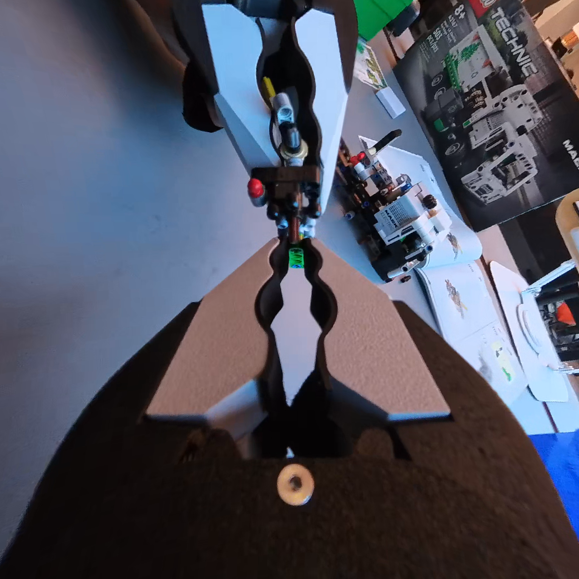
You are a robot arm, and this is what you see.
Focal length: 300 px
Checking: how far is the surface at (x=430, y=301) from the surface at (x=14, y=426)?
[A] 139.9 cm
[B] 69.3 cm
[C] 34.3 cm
C
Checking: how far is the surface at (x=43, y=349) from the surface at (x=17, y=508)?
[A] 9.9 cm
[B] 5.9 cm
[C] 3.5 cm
B
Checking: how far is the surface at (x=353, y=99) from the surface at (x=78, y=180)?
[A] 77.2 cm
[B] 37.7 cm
B
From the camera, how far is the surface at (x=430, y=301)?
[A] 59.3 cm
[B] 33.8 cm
B
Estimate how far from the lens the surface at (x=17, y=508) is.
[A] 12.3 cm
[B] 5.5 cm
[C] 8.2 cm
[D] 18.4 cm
A
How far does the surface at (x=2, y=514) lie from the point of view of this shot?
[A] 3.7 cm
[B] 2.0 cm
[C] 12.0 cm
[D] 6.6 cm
C
